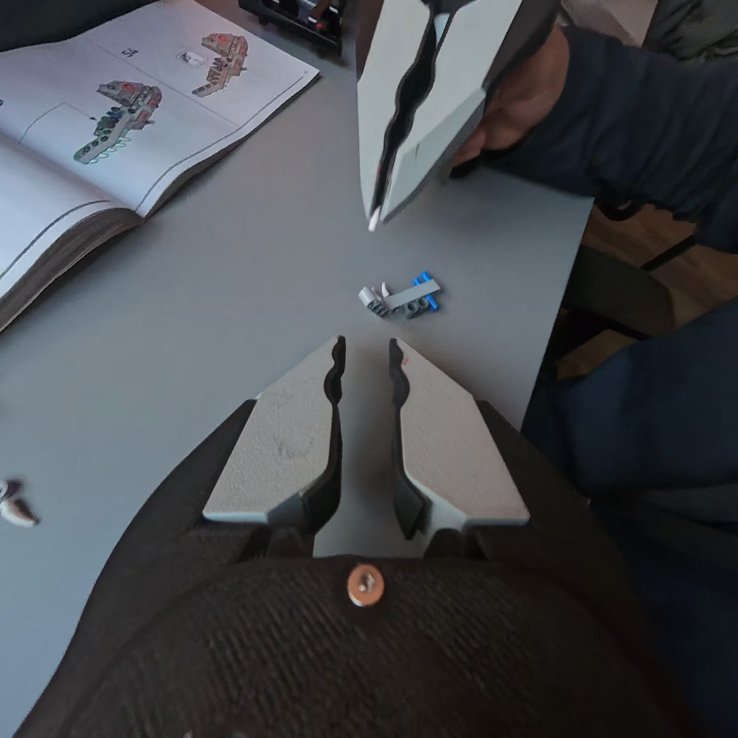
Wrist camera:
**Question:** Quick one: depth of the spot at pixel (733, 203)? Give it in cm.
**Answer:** 25.8 centimetres

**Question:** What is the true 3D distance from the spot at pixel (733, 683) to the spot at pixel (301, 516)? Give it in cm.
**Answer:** 18.3 centimetres

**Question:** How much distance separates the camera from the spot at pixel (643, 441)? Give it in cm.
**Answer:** 19.5 centimetres

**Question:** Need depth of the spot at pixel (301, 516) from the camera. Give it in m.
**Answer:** 0.068 metres

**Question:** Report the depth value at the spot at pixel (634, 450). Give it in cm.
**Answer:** 19.9 centimetres

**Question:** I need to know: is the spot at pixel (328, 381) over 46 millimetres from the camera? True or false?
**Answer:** True

